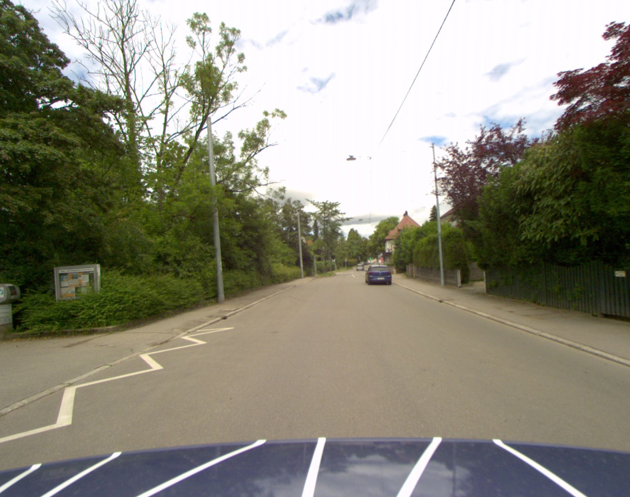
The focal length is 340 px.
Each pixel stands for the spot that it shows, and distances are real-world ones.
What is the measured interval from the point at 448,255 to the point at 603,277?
10541 millimetres

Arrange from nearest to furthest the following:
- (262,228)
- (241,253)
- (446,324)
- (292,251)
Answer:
(446,324), (241,253), (262,228), (292,251)

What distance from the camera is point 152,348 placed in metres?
7.98

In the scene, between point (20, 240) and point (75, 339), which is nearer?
point (75, 339)

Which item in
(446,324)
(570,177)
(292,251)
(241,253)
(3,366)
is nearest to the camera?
(3,366)

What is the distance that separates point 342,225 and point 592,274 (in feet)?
141

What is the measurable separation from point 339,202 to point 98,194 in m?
43.2

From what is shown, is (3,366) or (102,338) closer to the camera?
(3,366)

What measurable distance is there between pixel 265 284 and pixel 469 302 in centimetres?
1695

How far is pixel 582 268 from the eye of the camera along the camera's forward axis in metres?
8.26

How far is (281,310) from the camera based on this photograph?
44.4ft

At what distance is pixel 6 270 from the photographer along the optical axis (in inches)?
393

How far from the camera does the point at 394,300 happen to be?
15320 millimetres

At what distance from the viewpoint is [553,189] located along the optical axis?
8024 mm

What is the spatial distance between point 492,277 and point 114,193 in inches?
567

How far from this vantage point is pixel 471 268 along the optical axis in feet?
59.1

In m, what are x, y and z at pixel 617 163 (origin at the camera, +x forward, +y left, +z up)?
(6.11, -5.47, 1.52)

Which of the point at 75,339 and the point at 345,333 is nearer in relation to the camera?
the point at 345,333

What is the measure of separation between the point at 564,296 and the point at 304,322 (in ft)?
23.6

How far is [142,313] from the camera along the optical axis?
1048 centimetres

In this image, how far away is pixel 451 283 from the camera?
18416 millimetres

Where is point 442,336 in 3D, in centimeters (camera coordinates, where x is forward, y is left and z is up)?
(752, -289, -198)

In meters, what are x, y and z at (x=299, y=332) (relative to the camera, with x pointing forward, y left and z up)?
(8.66, 0.36, -2.16)
